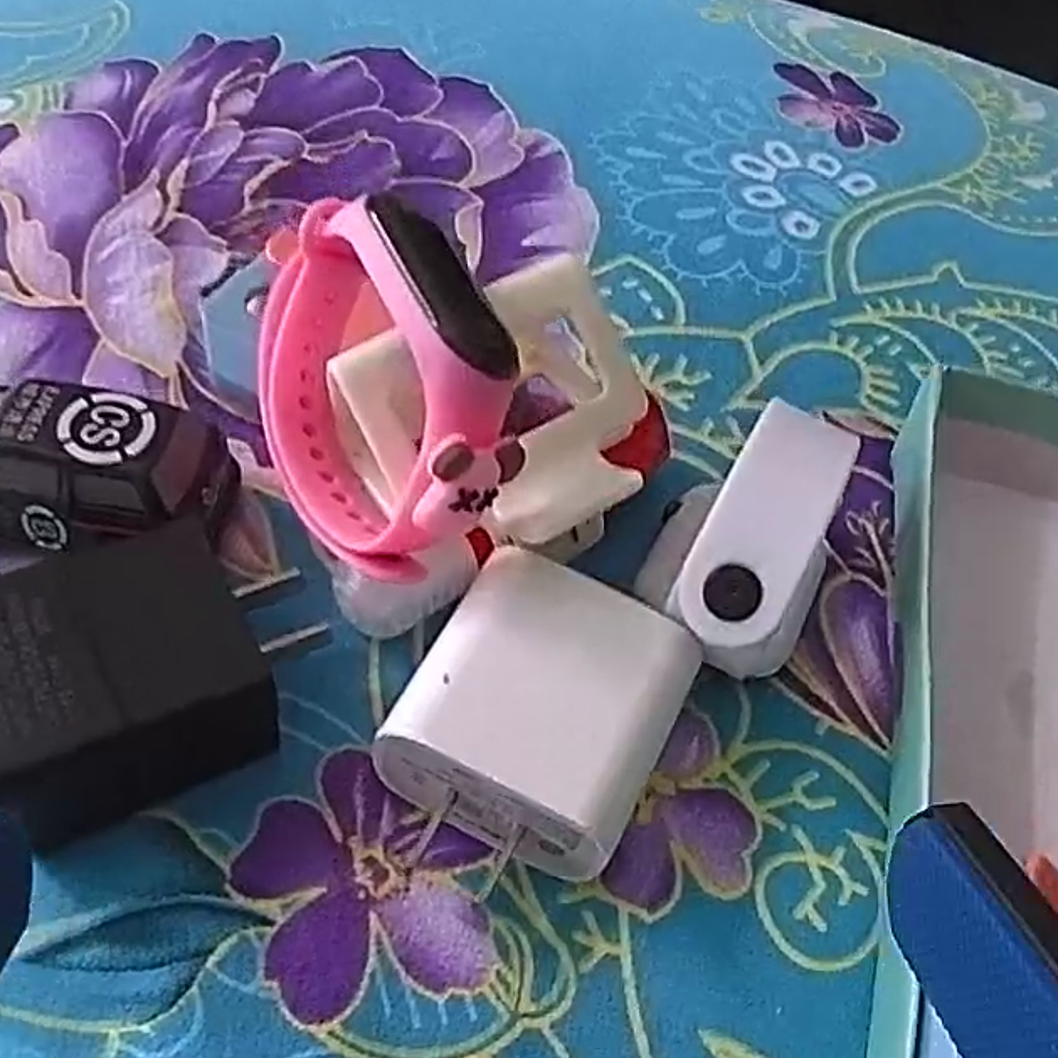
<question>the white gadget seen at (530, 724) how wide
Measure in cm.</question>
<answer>Close to 4.1 centimetres.</answer>
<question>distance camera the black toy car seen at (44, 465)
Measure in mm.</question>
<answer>184 millimetres, roughly.</answer>
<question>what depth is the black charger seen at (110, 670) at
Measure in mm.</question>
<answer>Close to 158 millimetres.</answer>
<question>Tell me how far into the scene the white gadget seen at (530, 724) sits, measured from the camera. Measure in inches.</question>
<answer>Approximately 6.3 inches.</answer>
